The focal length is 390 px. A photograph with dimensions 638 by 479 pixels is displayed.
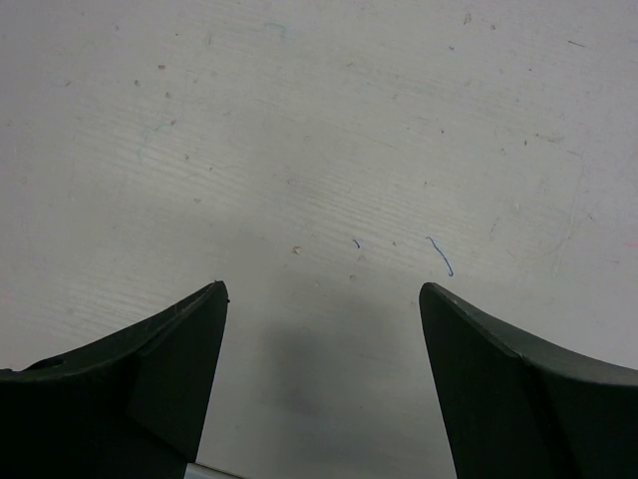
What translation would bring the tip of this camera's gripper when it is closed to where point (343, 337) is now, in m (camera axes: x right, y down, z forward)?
(0.010, 0.029, 0.050)

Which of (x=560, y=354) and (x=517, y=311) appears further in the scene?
(x=517, y=311)

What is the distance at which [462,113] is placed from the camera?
0.695 feet

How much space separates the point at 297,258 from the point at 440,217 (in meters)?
0.078

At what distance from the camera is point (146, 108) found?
20.7 cm

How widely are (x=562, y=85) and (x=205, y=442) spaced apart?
26.8 cm

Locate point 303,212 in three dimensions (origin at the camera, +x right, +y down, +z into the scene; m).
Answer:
(-0.012, -0.017, 0.204)

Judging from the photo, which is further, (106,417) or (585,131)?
(585,131)

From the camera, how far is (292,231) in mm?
203

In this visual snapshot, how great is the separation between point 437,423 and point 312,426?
0.206 feet

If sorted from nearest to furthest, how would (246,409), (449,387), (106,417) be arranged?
(106,417)
(449,387)
(246,409)

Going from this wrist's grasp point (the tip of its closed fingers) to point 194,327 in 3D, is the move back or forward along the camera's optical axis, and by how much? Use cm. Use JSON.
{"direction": "back", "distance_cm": 3.7}

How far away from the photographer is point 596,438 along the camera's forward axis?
57mm

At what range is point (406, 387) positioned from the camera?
7.79 inches

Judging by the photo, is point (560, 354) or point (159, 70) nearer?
point (560, 354)

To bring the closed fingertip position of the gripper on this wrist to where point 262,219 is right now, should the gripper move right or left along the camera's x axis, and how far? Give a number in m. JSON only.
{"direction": "left", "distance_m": 0.032}

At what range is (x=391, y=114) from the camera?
211mm

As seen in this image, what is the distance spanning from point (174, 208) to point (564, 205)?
0.678ft

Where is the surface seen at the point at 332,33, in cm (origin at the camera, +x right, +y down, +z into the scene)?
(0.3, -11.6, 21.4)

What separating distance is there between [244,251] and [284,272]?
2.3 cm

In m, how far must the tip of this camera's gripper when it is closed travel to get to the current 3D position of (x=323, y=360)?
0.063

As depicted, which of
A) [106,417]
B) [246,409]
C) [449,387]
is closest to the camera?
[106,417]

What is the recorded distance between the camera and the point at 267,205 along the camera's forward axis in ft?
0.670

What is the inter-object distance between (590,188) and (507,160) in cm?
4.8

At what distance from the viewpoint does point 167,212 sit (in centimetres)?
20.3

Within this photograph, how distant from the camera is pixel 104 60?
20.9cm

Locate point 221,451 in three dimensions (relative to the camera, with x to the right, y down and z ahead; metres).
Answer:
(-0.052, 0.102, 0.193)
